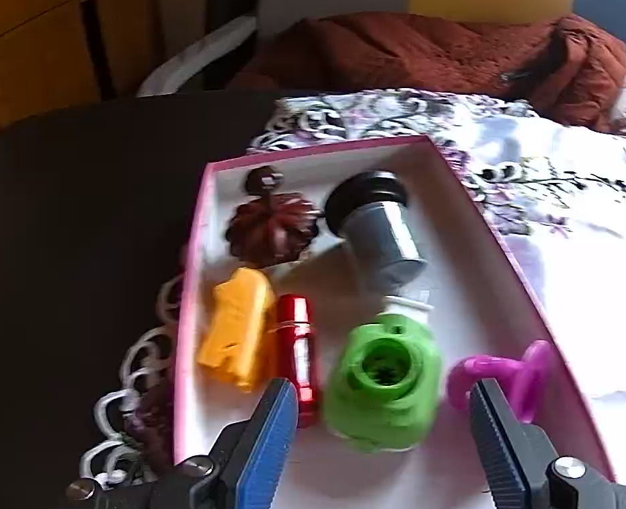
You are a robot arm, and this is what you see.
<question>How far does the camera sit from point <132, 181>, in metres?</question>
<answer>0.390</answer>
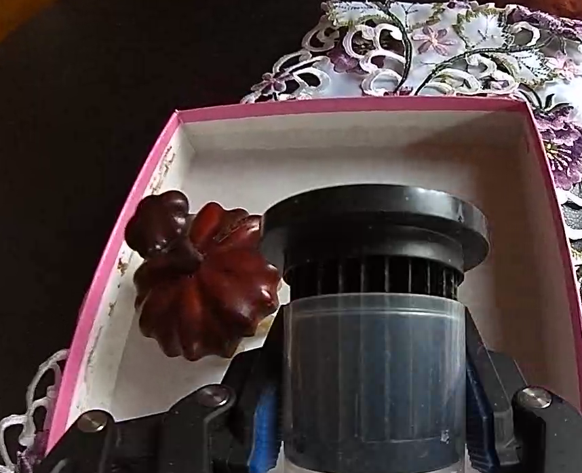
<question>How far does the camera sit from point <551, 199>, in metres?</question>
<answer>0.138</answer>
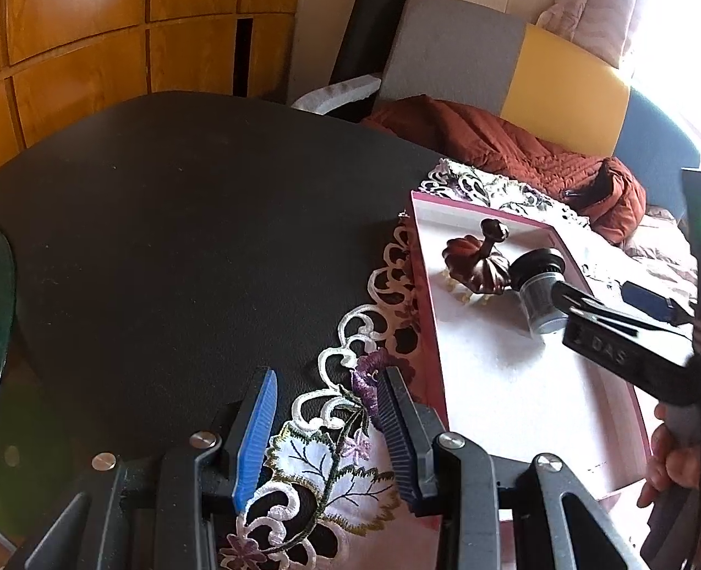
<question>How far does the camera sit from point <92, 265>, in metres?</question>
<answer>0.233</answer>
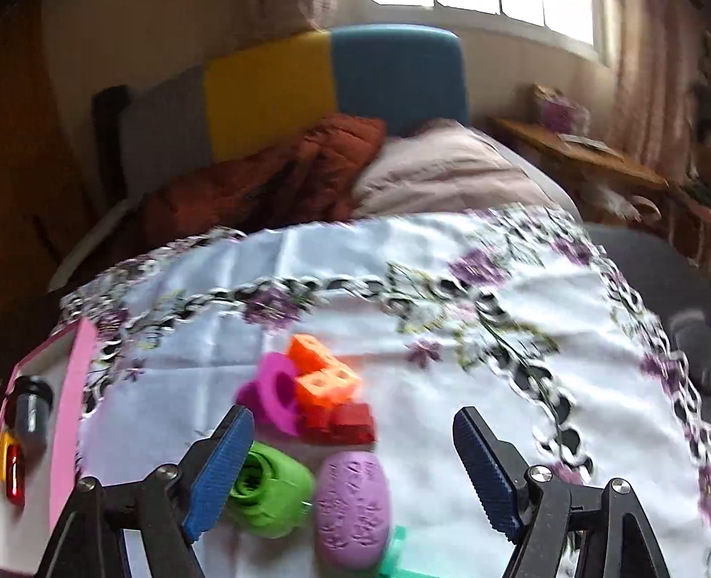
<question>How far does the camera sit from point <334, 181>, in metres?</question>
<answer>0.567</answer>
